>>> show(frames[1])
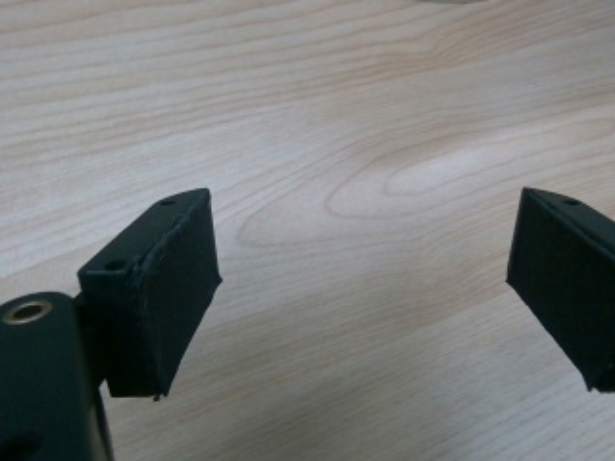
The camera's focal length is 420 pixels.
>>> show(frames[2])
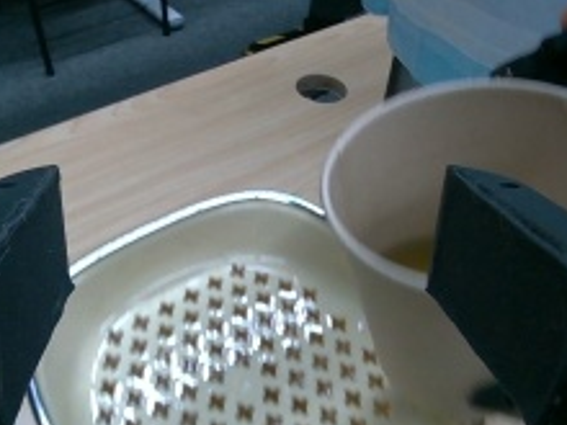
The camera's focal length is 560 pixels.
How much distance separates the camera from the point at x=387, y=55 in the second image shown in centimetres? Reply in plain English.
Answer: The depth is 61.6 cm.
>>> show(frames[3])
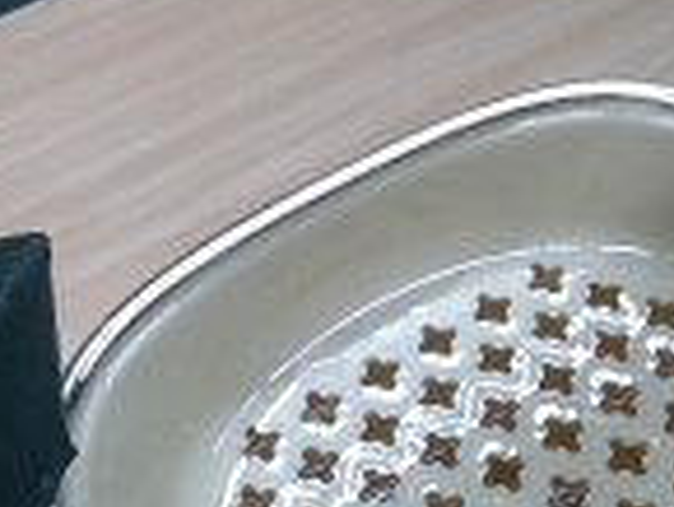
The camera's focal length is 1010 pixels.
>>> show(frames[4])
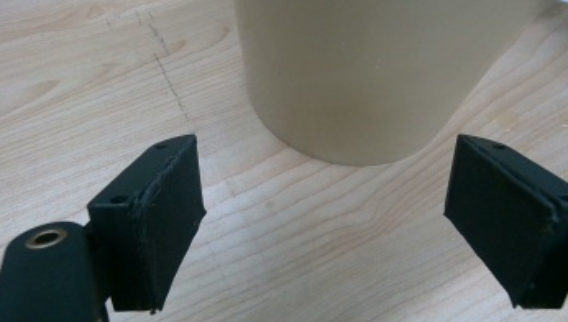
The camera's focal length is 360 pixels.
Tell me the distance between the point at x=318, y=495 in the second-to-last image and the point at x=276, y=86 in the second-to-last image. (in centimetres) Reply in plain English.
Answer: About 24.0 cm, straight-line.
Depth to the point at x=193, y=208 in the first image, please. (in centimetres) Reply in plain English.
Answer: The depth is 8.7 cm.
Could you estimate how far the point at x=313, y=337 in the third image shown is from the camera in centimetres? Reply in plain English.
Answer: Its depth is about 18.2 cm.
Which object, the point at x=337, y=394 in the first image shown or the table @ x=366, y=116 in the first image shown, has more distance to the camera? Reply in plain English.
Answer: The more distant is the table @ x=366, y=116 in the first image shown.
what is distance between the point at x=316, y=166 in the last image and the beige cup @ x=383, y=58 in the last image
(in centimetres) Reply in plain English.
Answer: Approximately 8.3 cm.
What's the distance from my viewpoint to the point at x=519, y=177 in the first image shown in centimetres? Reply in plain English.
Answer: Its depth is about 14.7 cm.
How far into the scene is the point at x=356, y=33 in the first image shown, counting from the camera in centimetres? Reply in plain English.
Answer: It's roughly 17.4 cm from the lens.
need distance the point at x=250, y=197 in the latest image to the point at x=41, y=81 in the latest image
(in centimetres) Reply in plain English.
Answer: That's roughly 15.5 cm.
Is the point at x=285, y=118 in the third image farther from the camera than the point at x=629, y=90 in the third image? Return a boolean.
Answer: True
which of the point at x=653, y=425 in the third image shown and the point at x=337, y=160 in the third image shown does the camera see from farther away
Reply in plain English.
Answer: The point at x=337, y=160 in the third image shown.
